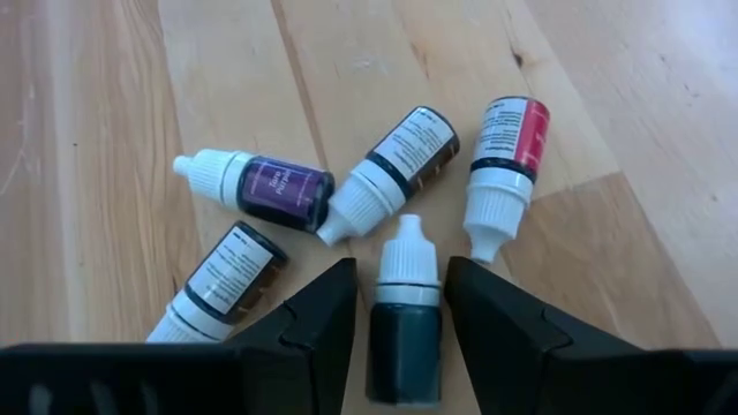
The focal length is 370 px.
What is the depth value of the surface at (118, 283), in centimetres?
11.4 cm
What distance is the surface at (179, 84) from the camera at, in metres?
0.130 m
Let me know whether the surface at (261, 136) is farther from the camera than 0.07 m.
yes
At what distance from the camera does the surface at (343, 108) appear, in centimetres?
12.5 cm
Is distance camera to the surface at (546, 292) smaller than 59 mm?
no
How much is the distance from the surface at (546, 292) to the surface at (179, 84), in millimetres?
138 mm
